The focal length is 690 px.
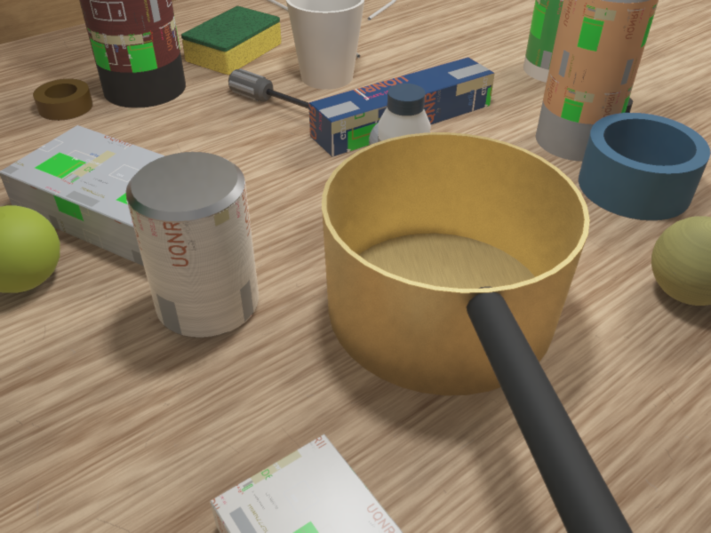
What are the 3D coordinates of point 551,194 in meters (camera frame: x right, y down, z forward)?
(0.137, -0.050, 0.481)

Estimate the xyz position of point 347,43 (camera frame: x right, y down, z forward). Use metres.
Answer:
(-0.009, -0.234, 0.720)

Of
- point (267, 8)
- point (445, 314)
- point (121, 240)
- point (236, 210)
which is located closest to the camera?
point (445, 314)

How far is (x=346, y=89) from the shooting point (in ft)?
2.48

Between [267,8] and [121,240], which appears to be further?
[267,8]

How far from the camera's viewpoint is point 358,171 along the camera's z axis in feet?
1.61

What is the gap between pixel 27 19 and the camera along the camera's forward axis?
0.95m

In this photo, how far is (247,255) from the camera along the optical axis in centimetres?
45.9

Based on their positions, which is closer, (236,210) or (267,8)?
(236,210)

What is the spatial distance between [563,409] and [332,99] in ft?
1.43

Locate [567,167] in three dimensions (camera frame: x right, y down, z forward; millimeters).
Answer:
(198, -93, 643)

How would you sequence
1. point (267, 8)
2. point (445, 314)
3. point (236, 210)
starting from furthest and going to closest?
point (267, 8) → point (236, 210) → point (445, 314)

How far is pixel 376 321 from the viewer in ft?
1.38

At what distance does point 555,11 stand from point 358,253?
37.6 cm

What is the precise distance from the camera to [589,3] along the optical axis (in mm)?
561

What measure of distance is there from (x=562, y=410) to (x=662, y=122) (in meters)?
0.41

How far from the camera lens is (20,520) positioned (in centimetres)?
37.9

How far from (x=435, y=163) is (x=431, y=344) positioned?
165mm

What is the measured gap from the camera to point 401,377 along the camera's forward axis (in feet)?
1.45

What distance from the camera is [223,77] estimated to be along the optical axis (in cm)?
77.3

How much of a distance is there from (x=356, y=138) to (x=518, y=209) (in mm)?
201

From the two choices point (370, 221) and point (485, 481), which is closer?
point (485, 481)

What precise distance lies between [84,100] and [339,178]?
1.215ft
